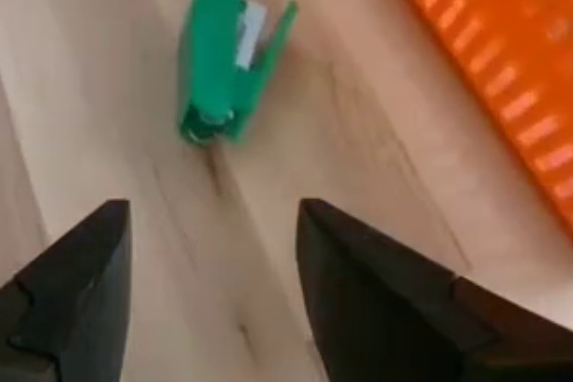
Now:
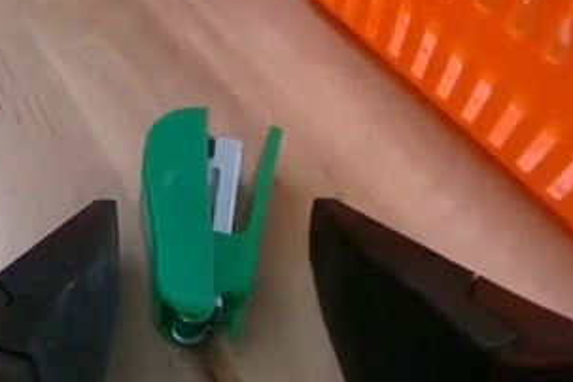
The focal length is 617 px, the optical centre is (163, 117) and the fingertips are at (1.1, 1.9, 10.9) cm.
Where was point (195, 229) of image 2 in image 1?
[223, 61]
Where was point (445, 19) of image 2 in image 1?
out of view
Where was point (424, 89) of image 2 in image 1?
out of view
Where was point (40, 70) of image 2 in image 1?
out of view
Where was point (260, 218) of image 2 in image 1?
[270, 67]
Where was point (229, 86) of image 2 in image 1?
out of view
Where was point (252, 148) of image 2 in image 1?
[273, 15]
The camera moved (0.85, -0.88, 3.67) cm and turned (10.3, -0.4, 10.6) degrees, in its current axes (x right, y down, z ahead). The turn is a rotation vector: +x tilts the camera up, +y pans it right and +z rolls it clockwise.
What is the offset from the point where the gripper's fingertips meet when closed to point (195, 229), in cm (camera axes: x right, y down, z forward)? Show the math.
In image 1: (223, 61)
Lens distortion: small
Corrected for the turn = (223, 61) rotated by (-10.3, 0.4, -10.6) degrees = (226, 161)
Disparity in y = 161 − 229 = -68 px
Pixels from centre = 161 − 117 = 44 px
Depth = (focal length × move down − pixels from centre × move ahead) / disparity = (617 × (-0.88) − 44 × 3.67) / (-68) = (-542.96 − 161.48) / (-68) = -704.44 / (-68) = 10.4 cm
Right of the camera = (x − centre x) × depth / focal length = (195 − 163) × 10.4 / 617 = 0.5 cm
Down from the camera = (y − centre y) × depth / focal length = (229 − 117) × 10.4 / 617 = 1.9 cm
From the fingertips = (right, down, depth) − fingertips = (0.5, 1.9, 10.4) − (1.1, 1.9, 10.9) = (-0.6, 0.0, -0.5) cm
Between the fingers? yes
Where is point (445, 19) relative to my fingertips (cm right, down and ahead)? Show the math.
In image 1: out of view, so can't triangulate
Estimated depth ≈ 11.4 cm
Right of the camera = (x − centre x) × depth / focal length = (445 − 163) × 11.4 / 617 = 5.2 cm
Down from the camera = (y − centre y) × depth / focal length = (19 − 117) × 11.4 / 617 = -1.8 cm
From the fingertips = (right, down, depth) − fingertips = (5.2, -1.8, 11.4) − (1.1, 1.9, 10.9) = (4.1, -3.7, 0.5) cm
Between the fingers? no
